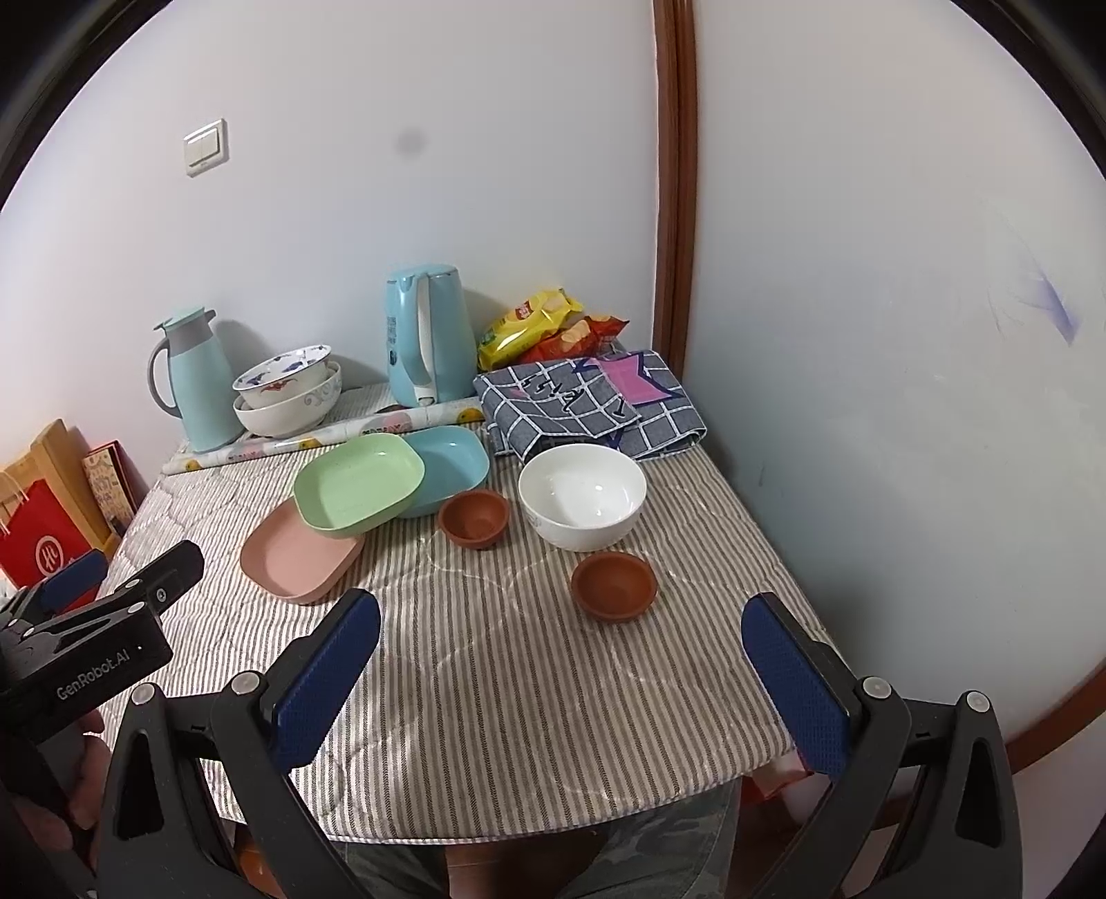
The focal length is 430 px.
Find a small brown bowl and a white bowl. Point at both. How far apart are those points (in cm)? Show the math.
Small brown bowl: pixel (612, 585), depth ≈ 36.3 cm
White bowl: pixel (581, 494), depth ≈ 45.2 cm
Gap across the image ≈ 7.9 cm
Depth gap = 45.2 - 36.3 = 8.9 cm
Total distance = √(gap across the image² + depth gap²) = √(7.9² + 8.9²) = 11.9 cm
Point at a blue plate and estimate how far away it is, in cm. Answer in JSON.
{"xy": [455, 457], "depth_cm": 52.5}
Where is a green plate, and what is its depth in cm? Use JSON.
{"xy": [347, 491], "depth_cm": 43.9}
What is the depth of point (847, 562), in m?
0.434
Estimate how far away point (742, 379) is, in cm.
61.5
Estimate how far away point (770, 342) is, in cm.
52.6
